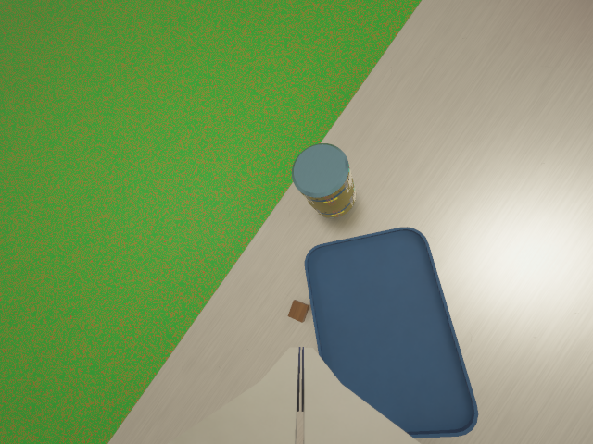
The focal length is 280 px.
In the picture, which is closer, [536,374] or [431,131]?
[536,374]

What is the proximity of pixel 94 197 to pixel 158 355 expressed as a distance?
0.926 metres

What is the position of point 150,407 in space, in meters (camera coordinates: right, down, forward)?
(-0.238, 0.303, 0.453)

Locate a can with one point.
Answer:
(324,179)

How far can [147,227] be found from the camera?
4.429 feet

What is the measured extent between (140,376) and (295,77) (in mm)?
1491

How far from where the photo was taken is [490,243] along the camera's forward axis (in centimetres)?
37.1

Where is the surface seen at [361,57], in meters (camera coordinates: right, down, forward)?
(0.290, -0.730, 1.234)

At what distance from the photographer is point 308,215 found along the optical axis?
455 mm

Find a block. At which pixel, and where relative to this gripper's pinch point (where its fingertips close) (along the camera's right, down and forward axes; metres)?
(298, 311), offset (0.001, 0.078, 0.297)

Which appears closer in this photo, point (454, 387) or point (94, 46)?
point (454, 387)

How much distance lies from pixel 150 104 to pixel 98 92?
0.454 m

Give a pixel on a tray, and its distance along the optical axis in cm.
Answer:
[391, 330], 37.7 cm

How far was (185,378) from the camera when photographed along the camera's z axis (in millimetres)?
447

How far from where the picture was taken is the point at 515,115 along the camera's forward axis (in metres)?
0.401

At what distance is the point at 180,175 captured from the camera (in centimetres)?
137.0

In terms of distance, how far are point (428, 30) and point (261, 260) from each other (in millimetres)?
482

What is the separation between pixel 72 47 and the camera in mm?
1918

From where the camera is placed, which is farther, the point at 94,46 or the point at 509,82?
the point at 94,46

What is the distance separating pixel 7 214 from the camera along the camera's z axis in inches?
66.26
